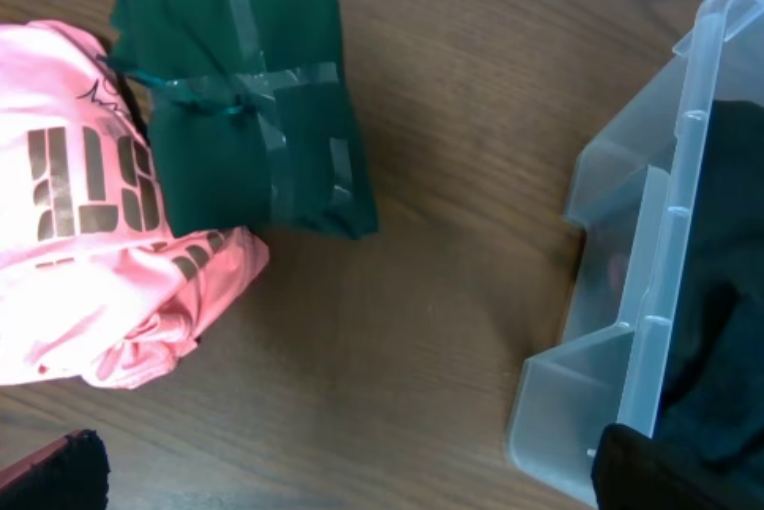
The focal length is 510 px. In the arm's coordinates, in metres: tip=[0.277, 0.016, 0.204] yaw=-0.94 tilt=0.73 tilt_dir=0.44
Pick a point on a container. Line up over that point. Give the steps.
Container: at (758, 52)
Where the gripper would land: (277, 421)
Gap right in the picture ≈ 0.240 m
Gap up in the picture ≈ 0.193 m
Picture right, in the arm's axes = (cos(yaw), sin(yaw)) = (cos(-0.94), sin(-0.94)) = (0.590, -0.808)
Picture up, in the arm's axes = (-sin(yaw), cos(yaw)) = (0.808, 0.590)
Move = gap right · picture right + gap up · picture up = 0.240 · (0.590, -0.808) + 0.193 · (0.808, 0.590) = (0.298, -0.080) m
Target = tip + move = (0.277, 0.016) + (0.298, -0.080) = (0.575, -0.064) m
Length of the move = √(0.298² + (-0.080)²) = 0.309 m
Lined up before the move (within 0.02 m)? 0.309 ≥ 0.02, so no
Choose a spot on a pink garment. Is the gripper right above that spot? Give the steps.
Pink garment: at (78, 294)
Where the gripper would land: (277, 421)
Gap right in the picture ≈ -0.106 m
Gap up in the picture ≈ 0.063 m
Picture right, in the arm's axes = (cos(yaw), sin(yaw)) = (cos(-0.94), sin(-0.94)) = (0.590, -0.808)
Picture up, in the arm's axes = (-sin(yaw), cos(yaw)) = (0.808, 0.590)
Move = gap right · picture right + gap up · picture up = -0.106 · (0.590, -0.808) + 0.063 · (0.808, 0.590) = (-0.012, 0.123) m
Target = tip + move = (0.277, 0.016) + (-0.012, 0.123) = (0.265, 0.139) m
Length of the move = √((-0.012)² + 0.123²) = 0.124 m
Lined up (within 0.02 m)? 0.124 ≥ 0.02, so no
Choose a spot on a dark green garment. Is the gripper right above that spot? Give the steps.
Dark green garment: at (235, 183)
Where the gripper would land: (277, 421)
Gap right in the picture ≈ -0.031 m
Gap up in the picture ≈ 0.124 m
Picture right, in the arm's axes = (cos(yaw), sin(yaw)) = (cos(-0.94), sin(-0.94)) = (0.590, -0.808)
Picture up, in the arm's axes = (-sin(yaw), cos(yaw)) = (0.808, 0.590)
Move = gap right · picture right + gap up · picture up = -0.031 · (0.590, -0.808) + 0.124 · (0.808, 0.590) = (0.082, 0.098) m
Target = tip + move = (0.277, 0.016) + (0.082, 0.098) = (0.359, 0.114) m
Length of the move = √(0.082² + 0.098²) = 0.128 m
Lined up (within 0.02 m)? 0.128 ≥ 0.02, so no
